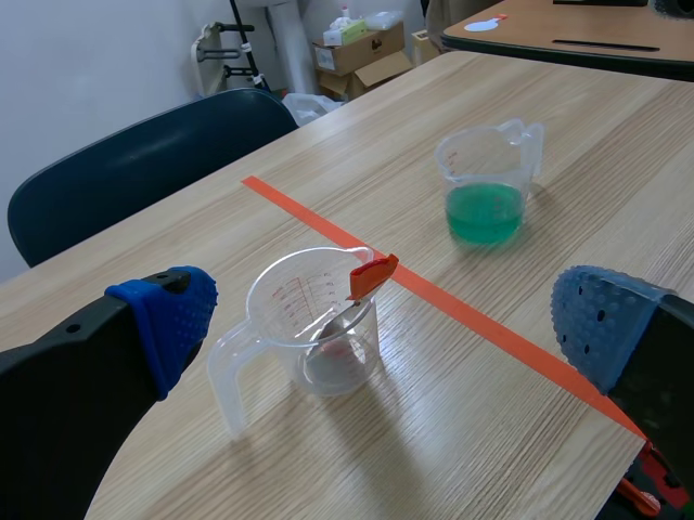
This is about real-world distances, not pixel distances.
<question>How far is point <169, 463> from point <492, 248>?</question>
<answer>13.2 inches</answer>
<question>How far is point <135, 313> from point <245, 262>?</question>
<answer>15.6 inches</answer>
<question>How far is point <354, 33> from point <295, 413>?</question>
<answer>77.8 inches</answer>
<question>Estimate the camera's range to point <295, 413>.</question>
<answer>12.8 inches</answer>
<question>Judge whether point <169, 463> lies more than 18 inches away from the camera. True or false?</question>
<answer>False</answer>
<question>Next: point <354, 33> or point <245, 262>, which is closer to the camera?</question>
<answer>Point <245, 262></answer>
<question>I'd like to know which is nearer the camera: point <492, 248> or point <135, 313>.</question>
<answer>Point <135, 313></answer>
